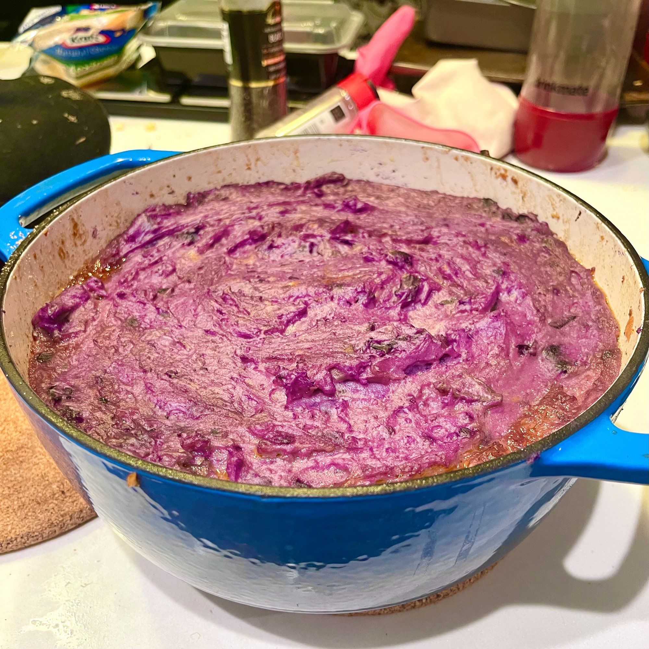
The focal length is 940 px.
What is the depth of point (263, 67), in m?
0.906
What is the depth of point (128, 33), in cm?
105.3
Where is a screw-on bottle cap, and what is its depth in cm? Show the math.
Location: (359, 89)
Edges: (345, 76), (375, 100)
Apparent span = sqrt((375 - 345)^2 + (100 - 76)^2) = 38 px
Real span: about 3.8 cm
Depth = focal length * real span / apparent span = 940 * 3.8 / 38 = 94.0 cm
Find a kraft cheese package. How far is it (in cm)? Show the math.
Location: (83, 39)
Edges: (15, 41), (156, 11)
Apparent span = sqrt((156 - 15)^2 + (41 - 11)^2) = 144 px
Real span: about 16.0 cm
Depth = focal length * real span / apparent span = 940 * 16.0 / 144 = 104.4 cm
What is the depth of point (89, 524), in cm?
65.2
